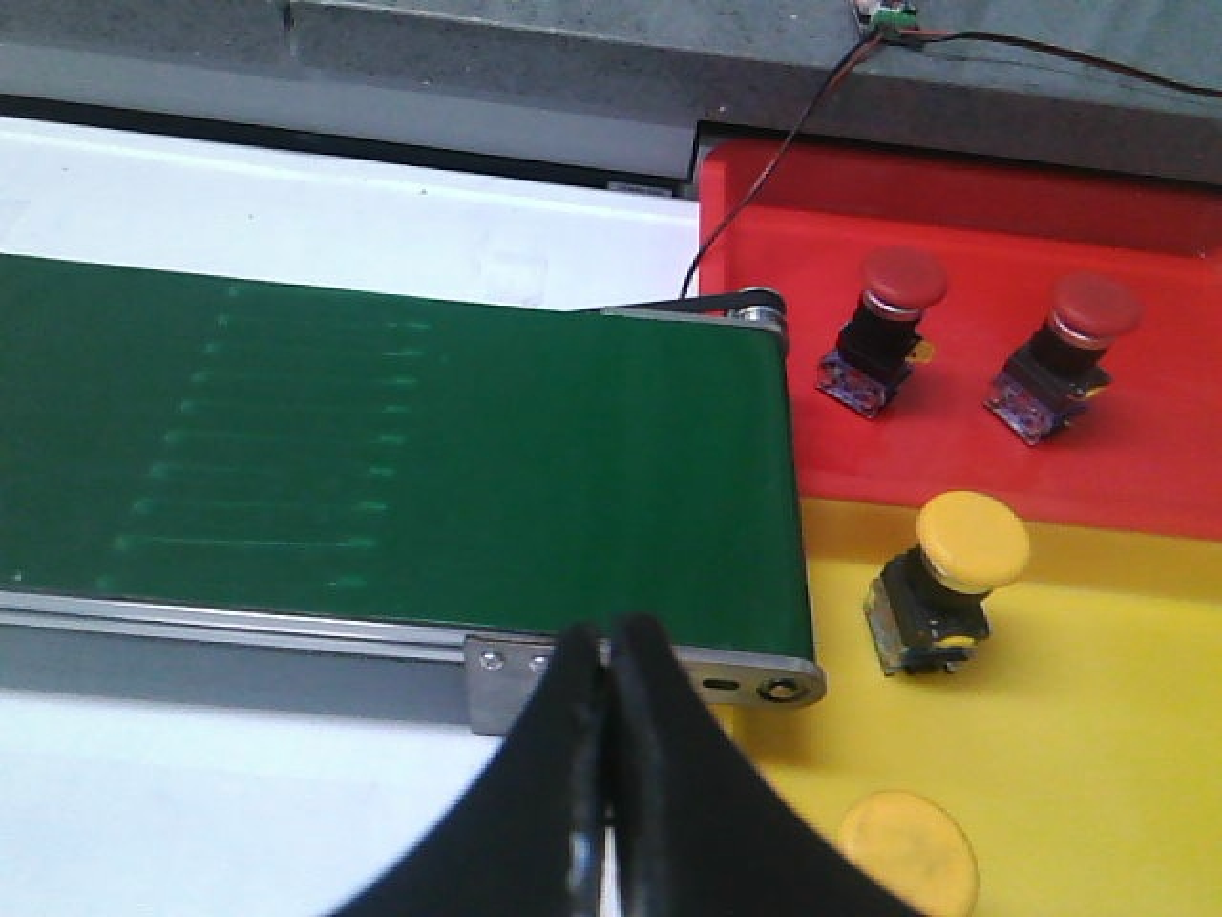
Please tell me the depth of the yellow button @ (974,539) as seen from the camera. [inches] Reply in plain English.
The yellow button @ (974,539) sits 12.5 in from the camera.
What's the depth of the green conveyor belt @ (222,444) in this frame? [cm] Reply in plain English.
The green conveyor belt @ (222,444) lies at roughly 32.9 cm from the camera.
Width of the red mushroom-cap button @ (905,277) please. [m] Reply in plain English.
Side to side, the width of the red mushroom-cap button @ (905,277) is about 0.035 m.
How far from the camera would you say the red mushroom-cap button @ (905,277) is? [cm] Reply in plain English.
From the lens, the red mushroom-cap button @ (905,277) is about 40.6 cm away.
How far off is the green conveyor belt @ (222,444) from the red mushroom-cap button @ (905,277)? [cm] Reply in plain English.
Measured point to point, the red mushroom-cap button @ (905,277) and the green conveyor belt @ (222,444) are 28.3 cm apart.
